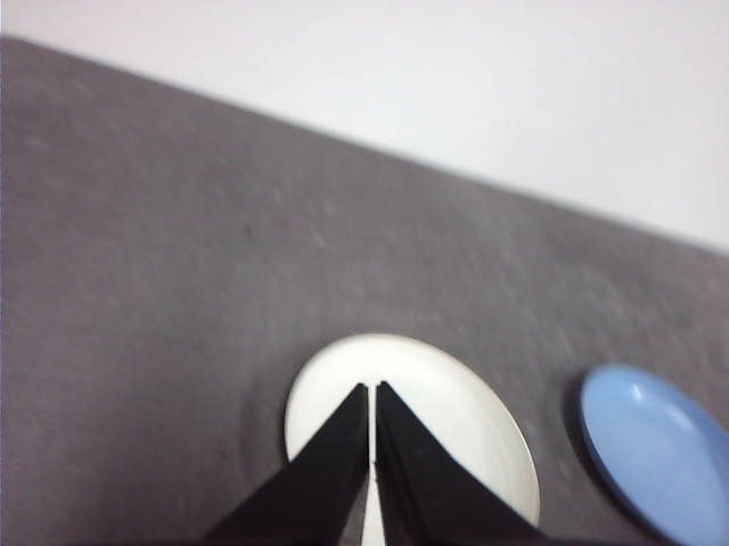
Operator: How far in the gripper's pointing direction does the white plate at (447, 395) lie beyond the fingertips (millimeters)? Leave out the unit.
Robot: 287
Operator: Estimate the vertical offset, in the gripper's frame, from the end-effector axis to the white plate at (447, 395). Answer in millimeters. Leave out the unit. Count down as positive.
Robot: 191
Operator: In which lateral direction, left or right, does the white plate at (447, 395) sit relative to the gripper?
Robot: right
